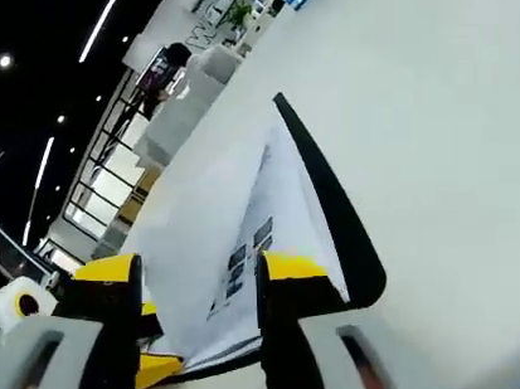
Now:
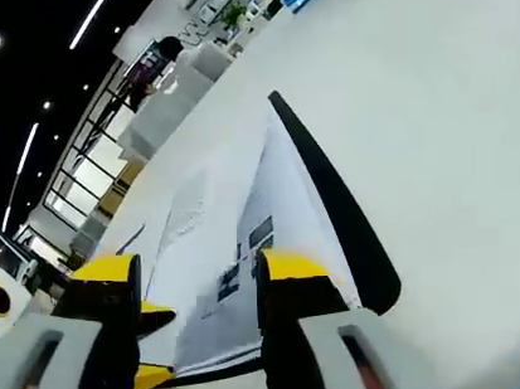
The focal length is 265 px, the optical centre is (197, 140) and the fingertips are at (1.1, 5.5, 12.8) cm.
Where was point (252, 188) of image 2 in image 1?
[255, 189]
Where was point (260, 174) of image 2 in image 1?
[264, 175]
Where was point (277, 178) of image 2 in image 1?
[279, 179]
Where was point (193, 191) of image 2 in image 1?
[205, 196]
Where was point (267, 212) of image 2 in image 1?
[269, 212]
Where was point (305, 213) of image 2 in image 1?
[303, 213]
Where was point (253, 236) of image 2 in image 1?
[257, 236]
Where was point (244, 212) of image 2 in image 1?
[248, 212]
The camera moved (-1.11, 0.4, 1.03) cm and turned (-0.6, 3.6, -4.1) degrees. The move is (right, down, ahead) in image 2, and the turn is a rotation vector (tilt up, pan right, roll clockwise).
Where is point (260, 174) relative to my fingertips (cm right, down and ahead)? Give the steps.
Match in image 1: (264, 175)
Lens distortion: small
With the camera's turn undone = (264, 175) rotated by (0.6, -3.6, 4.1) degrees = (244, 176)
Disparity in x = 244 - 260 = -16 px
Pixels from centre = 244 - 197 = 47 px
Depth = (focal length × move right - pixels from centre × move ahead) / disparity = (265 × (-1.11) - 47 × 1.03) / (-16) = (-294.15 - 48.41) / (-16) = -342.56 / (-16) = 21.4 cm
Right of the camera = (x - centre x) × depth / focal length = (260 - 197) × 21.4 / 265 = 5.1 cm
Down from the camera = (y - centre y) × depth / focal length = (174 - 140) × 21.4 / 265 = 2.7 cm
Offset = (right, down, depth) - fingertips = (5.1, 2.7, 21.4) - (1.1, 5.5, 12.8) = (4.0, -2.8, 8.6) cm
Between the fingers? no
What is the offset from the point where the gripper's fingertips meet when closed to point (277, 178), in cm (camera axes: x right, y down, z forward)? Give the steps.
Match in image 1: (279, 179)
Lens distortion: small
With the camera's turn undone = (279, 179) rotated by (0.6, -3.6, 4.1) degrees = (258, 181)
Disparity in x = 258 - 277 = -19 px
Pixels from centre = 258 - 197 = 61 px
Depth = (focal length × move right - pixels from centre × move ahead) / disparity = (265 × (-1.11) - 61 × 1.03) / (-19) = (-294.15 - 62.83) / (-19) = -356.98 / (-19) = 18.8 cm
Right of the camera ≈ 5.9 cm
Down from the camera ≈ 2.8 cm
Offset = (right, down, depth) - fingertips = (5.9, 2.8, 18.8) - (1.1, 5.5, 12.8) = (4.8, -2.7, 6.0) cm
Between the fingers? no
